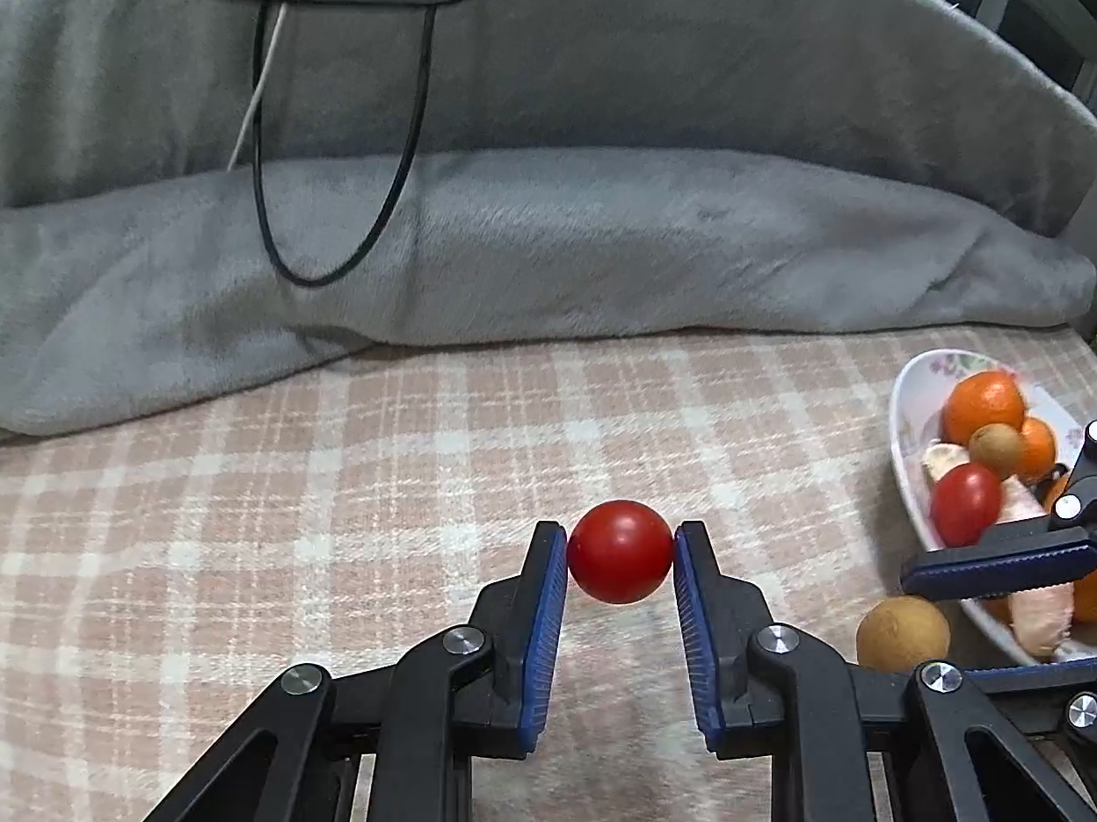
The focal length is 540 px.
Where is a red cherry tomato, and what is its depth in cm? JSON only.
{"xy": [619, 545], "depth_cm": 11.9}
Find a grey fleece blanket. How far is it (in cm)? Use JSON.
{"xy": [667, 22], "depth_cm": 19.2}
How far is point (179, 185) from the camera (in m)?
0.156
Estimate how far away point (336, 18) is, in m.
0.147
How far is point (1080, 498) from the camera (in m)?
0.100
